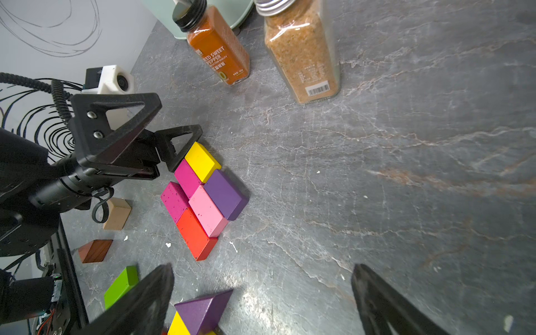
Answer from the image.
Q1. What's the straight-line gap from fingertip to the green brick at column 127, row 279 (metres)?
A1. 0.281 metres.

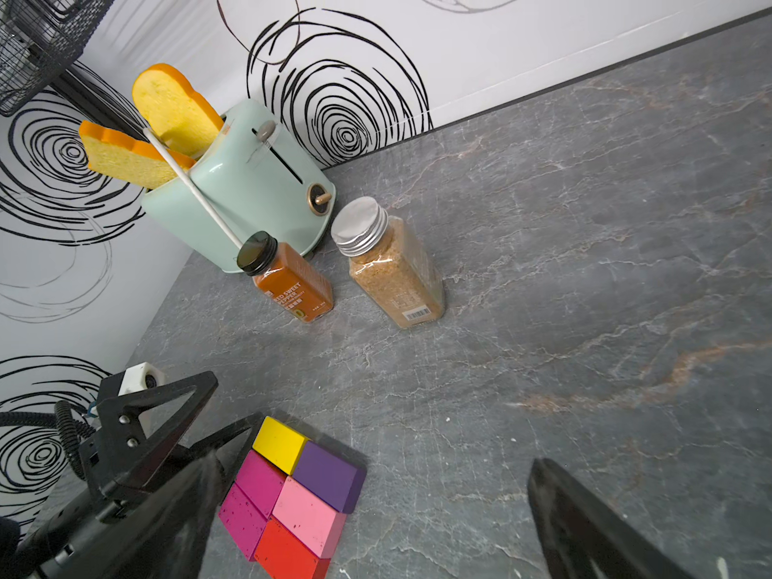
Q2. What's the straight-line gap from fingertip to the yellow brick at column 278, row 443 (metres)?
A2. 0.238 metres.

